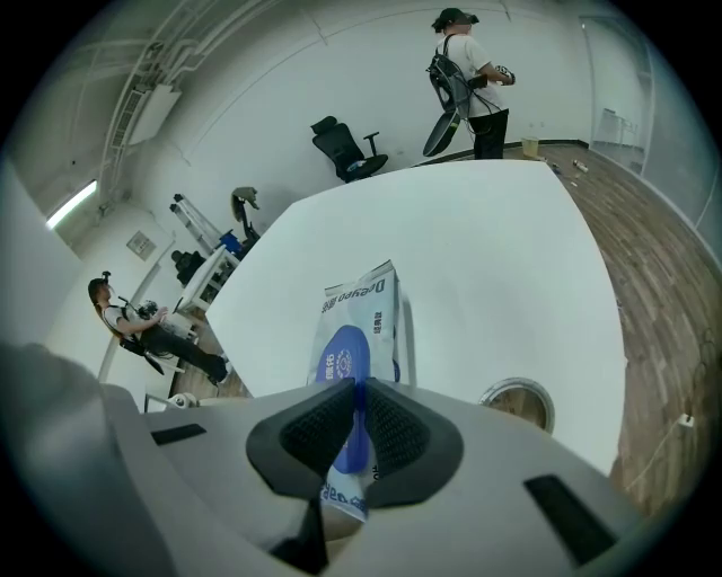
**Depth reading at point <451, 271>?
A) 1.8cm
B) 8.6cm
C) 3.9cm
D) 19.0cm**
D

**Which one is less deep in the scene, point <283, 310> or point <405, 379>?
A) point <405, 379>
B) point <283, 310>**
A

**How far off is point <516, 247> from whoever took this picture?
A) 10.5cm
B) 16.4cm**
B

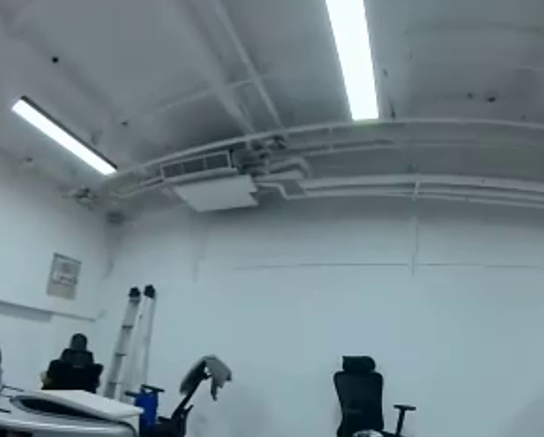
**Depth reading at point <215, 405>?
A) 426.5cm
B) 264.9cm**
B

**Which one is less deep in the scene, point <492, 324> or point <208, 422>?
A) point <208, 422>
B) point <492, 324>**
B

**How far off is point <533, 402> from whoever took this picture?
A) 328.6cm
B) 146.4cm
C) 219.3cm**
B

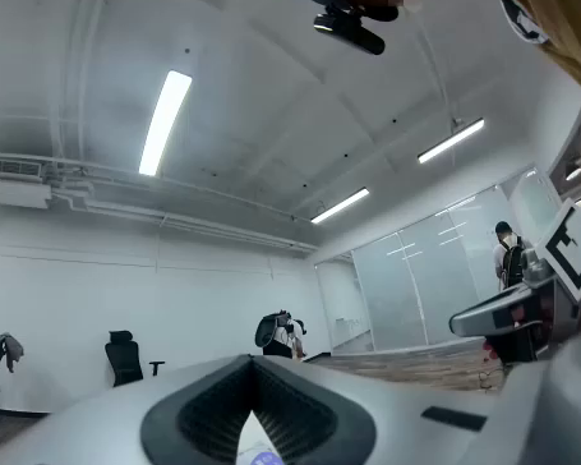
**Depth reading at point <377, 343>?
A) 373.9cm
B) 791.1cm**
A

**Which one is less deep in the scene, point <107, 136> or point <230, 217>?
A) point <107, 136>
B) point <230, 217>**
A

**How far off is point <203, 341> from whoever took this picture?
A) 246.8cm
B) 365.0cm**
A

